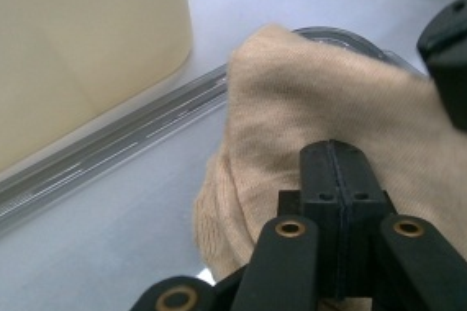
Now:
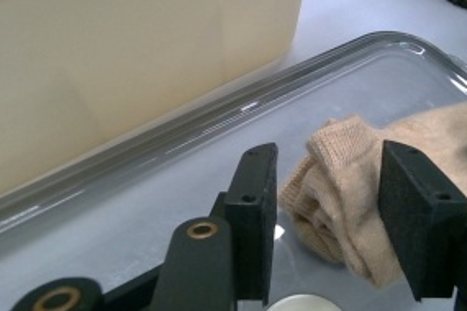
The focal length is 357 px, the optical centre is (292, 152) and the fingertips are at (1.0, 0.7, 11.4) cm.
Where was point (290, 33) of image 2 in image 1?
[187, 35]
